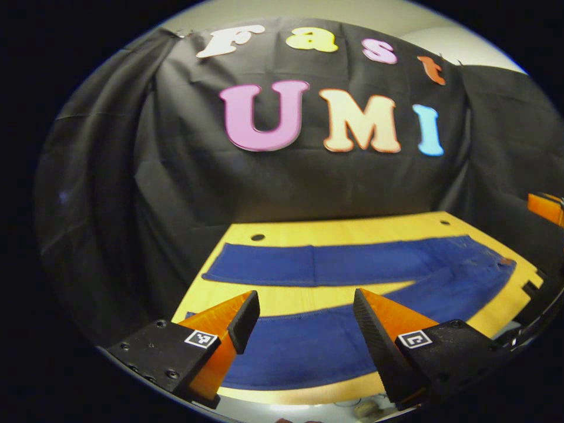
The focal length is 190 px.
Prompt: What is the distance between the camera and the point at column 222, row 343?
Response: ~0.067 m

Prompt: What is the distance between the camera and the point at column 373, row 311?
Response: ~0.093 m

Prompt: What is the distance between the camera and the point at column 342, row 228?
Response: ~0.654 m

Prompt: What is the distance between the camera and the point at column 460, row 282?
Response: ~0.252 m

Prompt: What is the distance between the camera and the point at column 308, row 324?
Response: ~0.263 m

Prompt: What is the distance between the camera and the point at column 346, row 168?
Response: ~0.646 m

